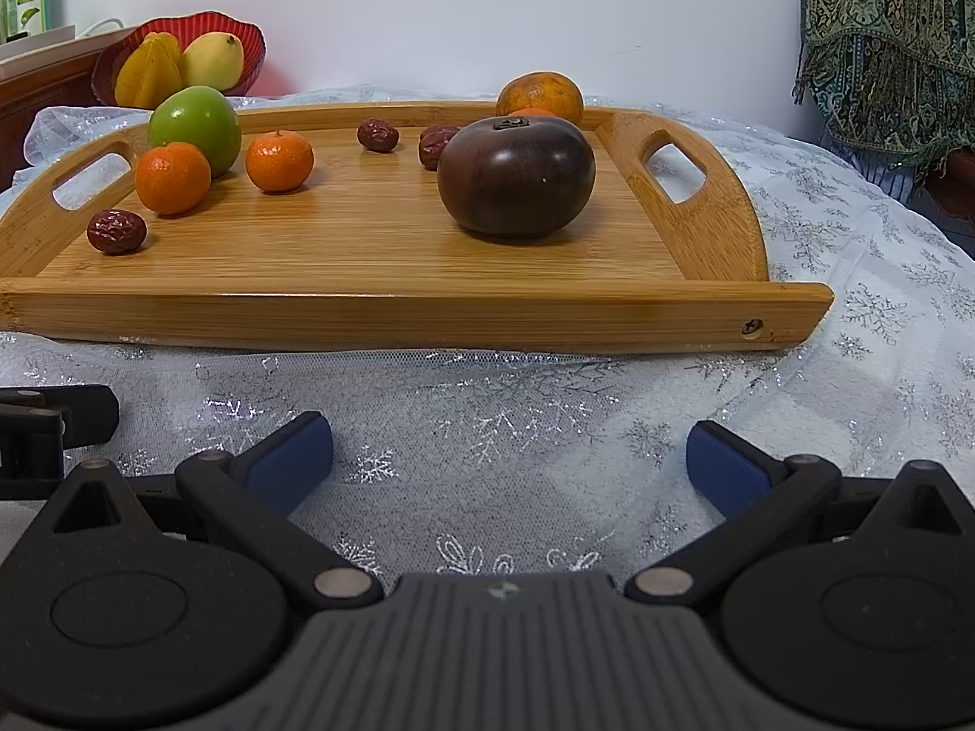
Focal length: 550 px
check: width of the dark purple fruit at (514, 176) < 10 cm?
Yes.
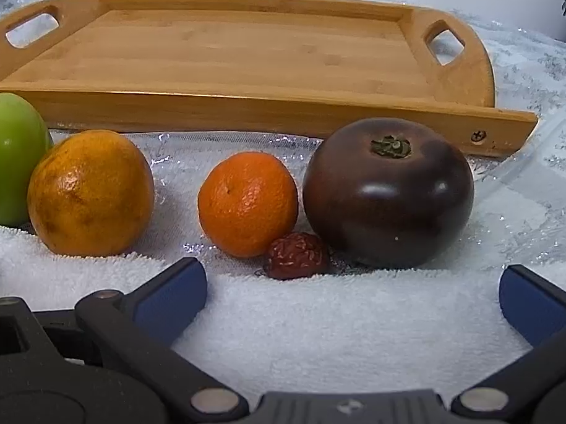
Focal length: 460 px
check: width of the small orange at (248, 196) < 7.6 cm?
Yes.
